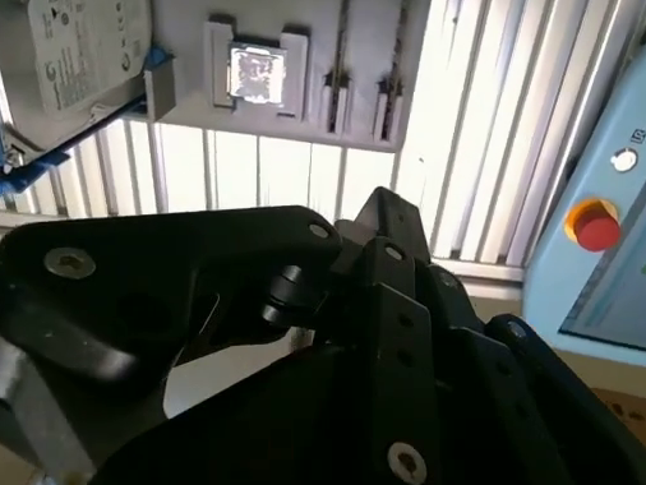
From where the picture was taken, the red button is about 0.343 meters away.
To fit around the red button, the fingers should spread 0.031 meters.
